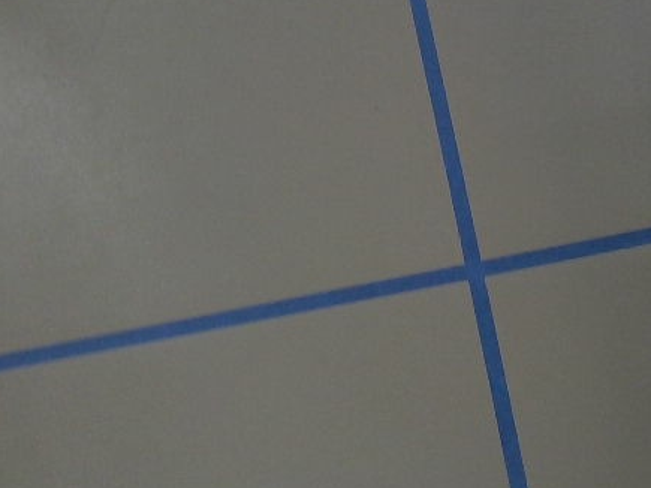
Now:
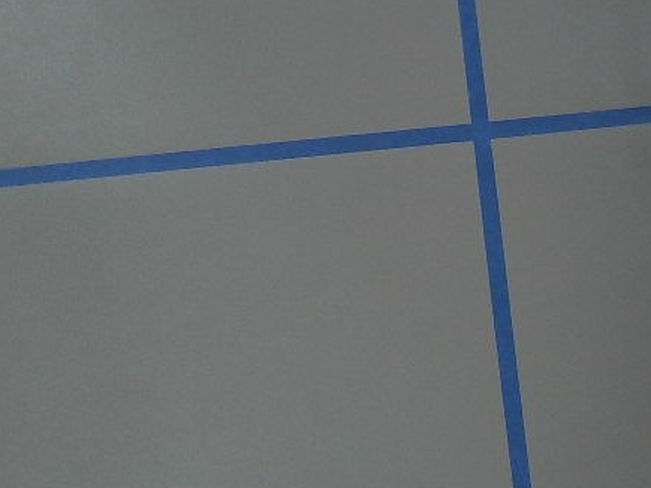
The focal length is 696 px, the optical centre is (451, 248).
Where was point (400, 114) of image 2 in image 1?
[398, 261]
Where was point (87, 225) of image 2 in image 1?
[117, 392]
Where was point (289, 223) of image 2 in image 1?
[302, 375]
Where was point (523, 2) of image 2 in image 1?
[503, 145]
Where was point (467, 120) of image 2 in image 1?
[461, 261]
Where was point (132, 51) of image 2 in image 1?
[149, 227]
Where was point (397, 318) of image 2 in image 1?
[410, 457]
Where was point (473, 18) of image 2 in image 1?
[458, 165]
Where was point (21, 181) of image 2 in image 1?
[56, 357]
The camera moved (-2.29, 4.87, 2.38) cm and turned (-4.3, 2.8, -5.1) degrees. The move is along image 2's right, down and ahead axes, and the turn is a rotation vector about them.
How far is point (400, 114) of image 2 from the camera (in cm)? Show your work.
In image 1: (398, 261)
Lens distortion: small
Without the rotation = (398, 261) rotated by (4.3, -2.8, 5.1) degrees = (365, 202)
Disparity in y = 202 - 114 = 88 px
Pixels from centre = 202 - 248 = -46 px
Depth = (focal length * move down - pixels from centre * move ahead) / disparity = (696 * 4.87 - (-46) * 2.38) / 88 = (3389.52 - (-109.48)) / 88 = 3499 / 88 = 39.8 cm
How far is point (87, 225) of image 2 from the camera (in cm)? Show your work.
In image 1: (117, 392)
Lens distortion: small
Without the rotation = (117, 392) rotated by (4.3, -2.8, 5.1) degrees = (69, 309)
Disparity in y = 309 - 225 = 84 px
Pixels from centre = 309 - 248 = 61 px
Depth = (focal length * move down - pixels from centre * move ahead) / disparity = (696 * 4.87 - 61 * 2.38) / 84 = (3389.52 - 145.18) / 84 = 3244.34 / 84 = 38.6 cm
